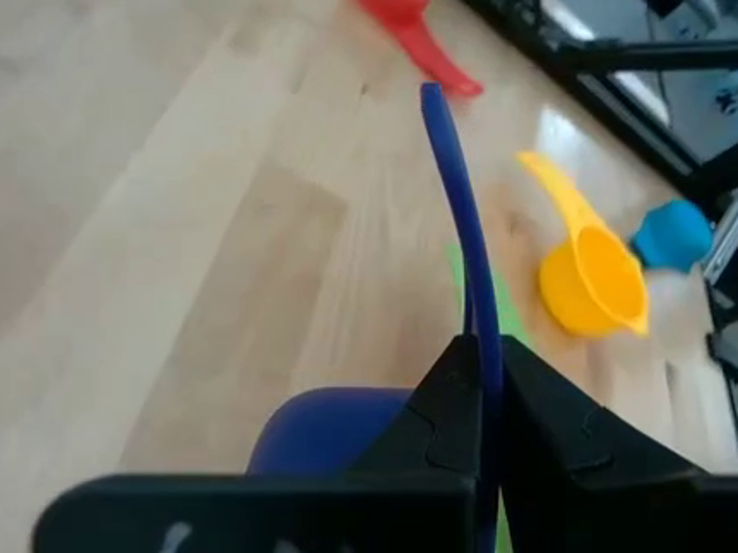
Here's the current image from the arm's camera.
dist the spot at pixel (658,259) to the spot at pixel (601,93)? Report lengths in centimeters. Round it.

18 cm

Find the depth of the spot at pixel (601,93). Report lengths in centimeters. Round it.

52 cm

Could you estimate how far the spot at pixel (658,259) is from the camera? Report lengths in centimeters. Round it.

46 cm

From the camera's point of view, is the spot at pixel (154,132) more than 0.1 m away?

yes

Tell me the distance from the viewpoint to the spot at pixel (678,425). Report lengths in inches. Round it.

15 in

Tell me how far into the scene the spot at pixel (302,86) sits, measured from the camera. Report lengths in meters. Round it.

0.31 m

